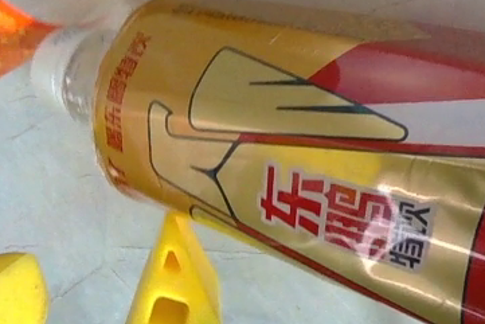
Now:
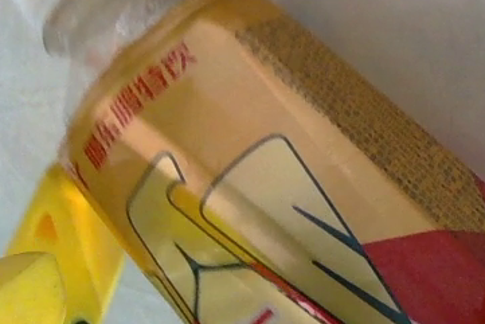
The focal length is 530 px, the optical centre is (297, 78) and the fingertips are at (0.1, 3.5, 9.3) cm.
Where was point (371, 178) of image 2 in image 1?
[299, 39]
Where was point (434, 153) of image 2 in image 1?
[364, 18]
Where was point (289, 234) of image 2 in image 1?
[254, 101]
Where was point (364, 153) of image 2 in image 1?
[290, 28]
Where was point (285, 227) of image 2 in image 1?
[249, 99]
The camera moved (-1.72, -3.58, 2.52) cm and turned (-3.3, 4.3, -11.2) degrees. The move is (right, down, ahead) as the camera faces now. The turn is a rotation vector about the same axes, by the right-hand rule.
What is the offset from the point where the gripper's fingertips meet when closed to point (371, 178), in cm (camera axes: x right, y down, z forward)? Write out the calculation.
Match in image 1: (299, 39)
Lens distortion: small
Without the rotation = (299, 39) rotated by (3.3, -4.3, 11.2) degrees = (270, 5)
Shift in y = 5 - 178 = -173 px
Pixels from centre = 5 - 78 = -73 px
Depth = (focal length * move down - pixels from centre * move ahead) / shift = (530 * (-3.58) - (-73) * 2.52) / (-173) = (-1897.4 - (-183.96)) / (-173) = -1713.44 / (-173) = 9.9 cm
Right of the camera = (x - centre x) * depth / focal length = (371 - 297) * 9.9 / 530 = 1.4 cm
Down from the camera = (y - centre y) * depth / focal length = (178 - 78) * 9.9 / 530 = 1.9 cm
From the fingertips = (right, down, depth) - fingertips = (1.4, 1.9, 9.9) - (0.1, 3.5, 9.3) = (1.3, -1.6, 0.6) cm
Between the fingers? maybe
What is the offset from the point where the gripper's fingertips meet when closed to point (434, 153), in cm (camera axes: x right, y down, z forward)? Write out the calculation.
Match in image 1: (364, 18)
Lens distortion: small
Without the rotation = (364, 18) rotated by (3.3, -4.3, 11.2) degrees = (338, -2)
Shift in y = -2 - 153 = -155 px
Pixels from centre = -2 - 78 = -80 px
Depth = (focal length * move down - pixels from centre * move ahead) / shift = (530 * (-3.58) - (-80) * 2.52) / (-155) = (-1897.4 - (-201.6)) / (-155) = -1695.8 / (-155) = 10.9 cm
Right of the camera = (x - centre x) * depth / focal length = (434 - 297) * 10.9 / 530 = 2.8 cm
Down from the camera = (y - centre y) * depth / focal length = (153 - 78) * 10.9 / 530 = 1.5 cm
From the fingertips = (right, down, depth) - fingertips = (2.8, 1.5, 10.9) - (0.1, 3.5, 9.3) = (2.7, -2.0, 1.6) cm
Between the fingers? no
